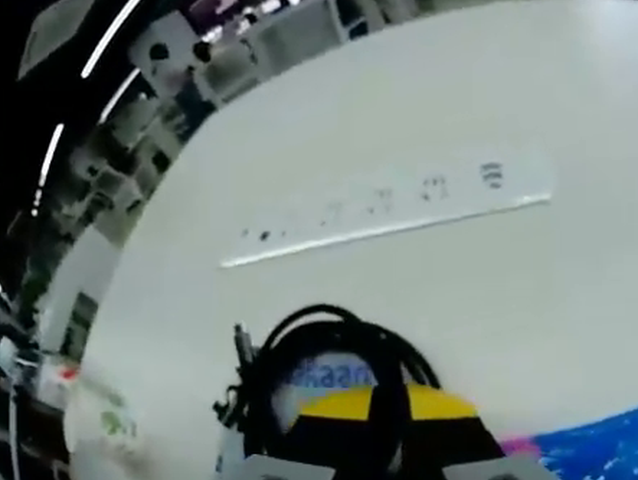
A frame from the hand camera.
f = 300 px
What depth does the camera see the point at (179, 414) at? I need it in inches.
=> 8.5in
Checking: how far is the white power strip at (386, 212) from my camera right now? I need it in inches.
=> 8.5in
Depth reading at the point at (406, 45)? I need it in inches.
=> 16.8in
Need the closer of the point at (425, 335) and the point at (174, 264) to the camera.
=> the point at (425, 335)
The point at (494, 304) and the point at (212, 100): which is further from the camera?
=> the point at (212, 100)
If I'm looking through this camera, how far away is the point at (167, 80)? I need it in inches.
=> 104.0in
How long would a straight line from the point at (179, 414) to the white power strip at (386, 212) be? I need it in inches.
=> 9.6in
